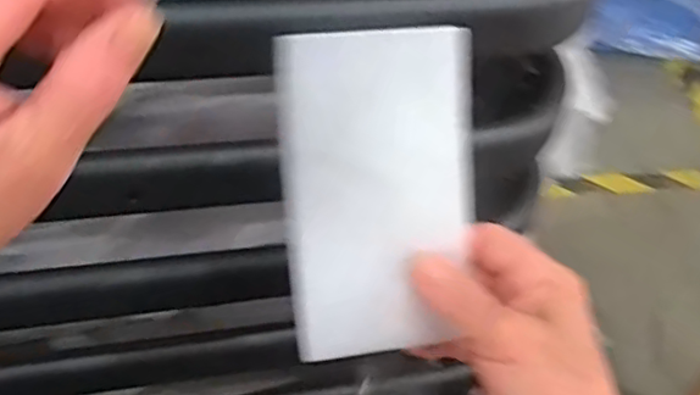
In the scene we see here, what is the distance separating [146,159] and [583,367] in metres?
0.23

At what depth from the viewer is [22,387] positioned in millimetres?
471

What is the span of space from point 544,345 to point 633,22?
1.47 m

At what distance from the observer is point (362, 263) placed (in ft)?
1.06

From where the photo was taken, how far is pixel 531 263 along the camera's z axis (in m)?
0.32

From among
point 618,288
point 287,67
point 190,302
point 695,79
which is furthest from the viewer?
point 695,79

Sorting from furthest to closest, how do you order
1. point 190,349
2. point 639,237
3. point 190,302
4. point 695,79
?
point 695,79, point 639,237, point 190,349, point 190,302

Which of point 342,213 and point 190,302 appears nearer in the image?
point 342,213

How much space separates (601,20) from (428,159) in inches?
55.66

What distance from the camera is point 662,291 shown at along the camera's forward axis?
1217 mm

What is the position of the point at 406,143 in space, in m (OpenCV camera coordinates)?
(0.025, -0.024, 0.319)

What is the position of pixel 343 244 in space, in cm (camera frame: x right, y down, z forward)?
(-0.3, 2.1, 32.2)

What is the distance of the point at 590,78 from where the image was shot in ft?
2.35

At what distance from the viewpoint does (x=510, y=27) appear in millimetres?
362

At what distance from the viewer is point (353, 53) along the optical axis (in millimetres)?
306

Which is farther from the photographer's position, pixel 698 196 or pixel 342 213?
pixel 698 196

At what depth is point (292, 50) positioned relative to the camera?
0.989 feet

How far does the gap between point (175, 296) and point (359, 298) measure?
154mm

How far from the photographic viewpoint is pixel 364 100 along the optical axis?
12.30 inches

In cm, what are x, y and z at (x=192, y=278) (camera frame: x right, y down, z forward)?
(-9.3, 4.8, 42.7)

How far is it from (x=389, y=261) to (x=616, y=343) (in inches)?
34.73

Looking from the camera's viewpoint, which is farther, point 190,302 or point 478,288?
point 190,302

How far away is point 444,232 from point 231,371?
0.25m
